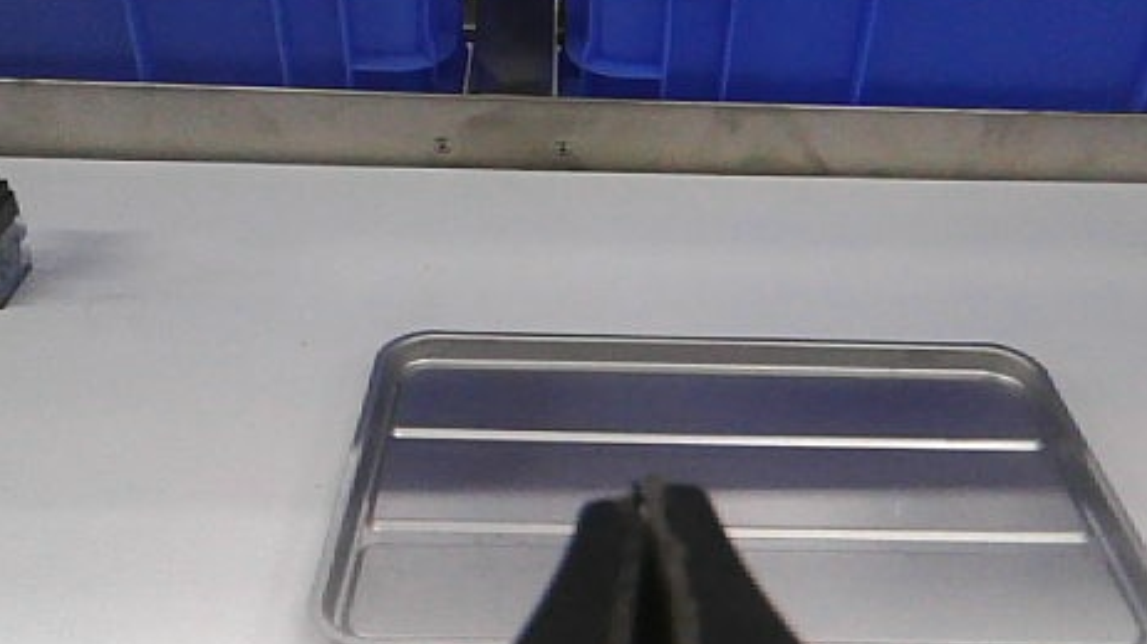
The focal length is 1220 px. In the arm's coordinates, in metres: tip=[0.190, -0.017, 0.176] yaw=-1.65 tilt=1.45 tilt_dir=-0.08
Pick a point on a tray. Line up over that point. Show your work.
Tray: pixel (915, 501)
Spot straight below the gripper: below the picture
Error right in the picture ≈ 0.089 m
Error up in the picture ≈ 0.219 m
Picture right, in the arm's axes = (cos(yaw), sin(yaw)) = (cos(-1.65), sin(-1.65)) = (-0.079, -0.997)
Picture up, in the arm's axes = (-sin(yaw), cos(yaw)) = (0.997, -0.079)
Move = error right × picture right + error up × picture up = 0.089 × (-0.079, -0.997) + 0.219 × (0.997, -0.079) = (0.211, -0.106) m
Goal = tip + move = (0.190, -0.017) + (0.211, -0.106) = (0.401, -0.123) m
Length of the move = √(0.211² + (-0.106)²) = 0.236 m
Lined up before the move (within 0.02 m)? 0.236 ≥ 0.02, so no
